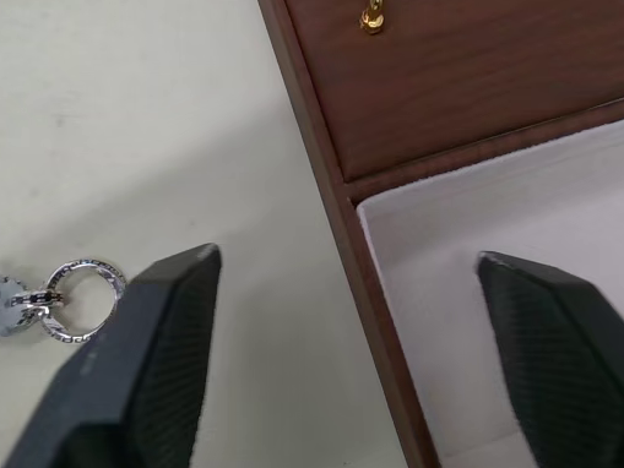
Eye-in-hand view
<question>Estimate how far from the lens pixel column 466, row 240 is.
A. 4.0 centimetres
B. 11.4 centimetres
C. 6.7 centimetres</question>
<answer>B. 11.4 centimetres</answer>
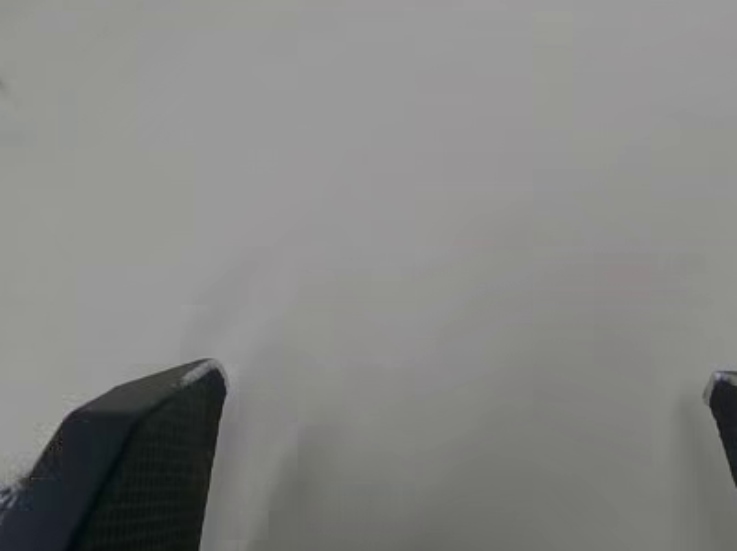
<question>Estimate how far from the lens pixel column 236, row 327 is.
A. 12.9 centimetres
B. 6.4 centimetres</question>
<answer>A. 12.9 centimetres</answer>
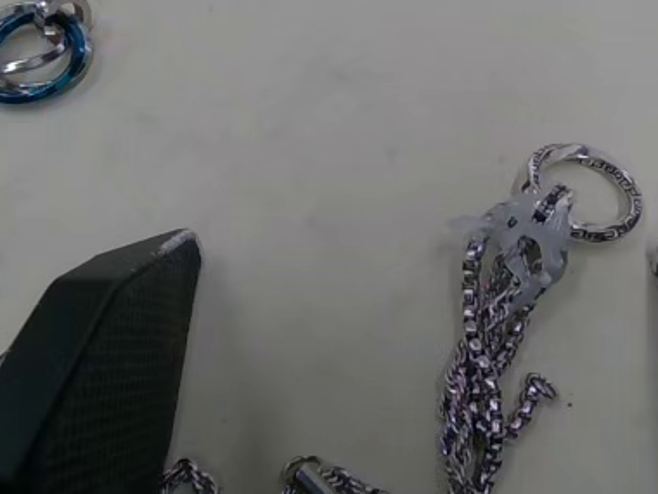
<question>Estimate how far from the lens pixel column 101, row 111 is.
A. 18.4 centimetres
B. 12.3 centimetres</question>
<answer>B. 12.3 centimetres</answer>
